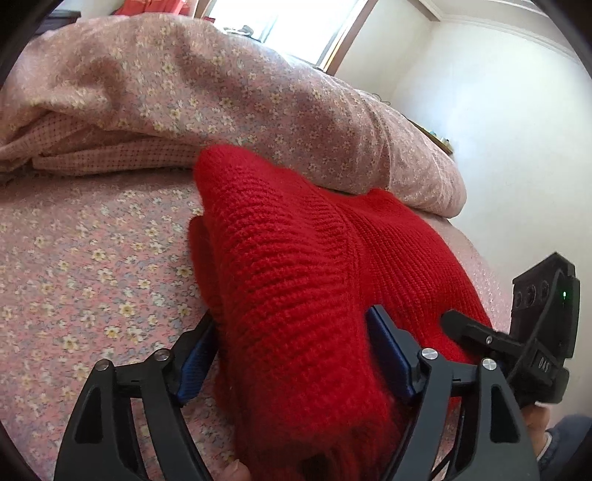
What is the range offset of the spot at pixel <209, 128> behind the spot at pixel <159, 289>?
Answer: 2.0 in.
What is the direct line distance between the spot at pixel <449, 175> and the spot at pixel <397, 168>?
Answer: 12.7 in.
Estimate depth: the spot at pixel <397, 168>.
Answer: 13.6 in.
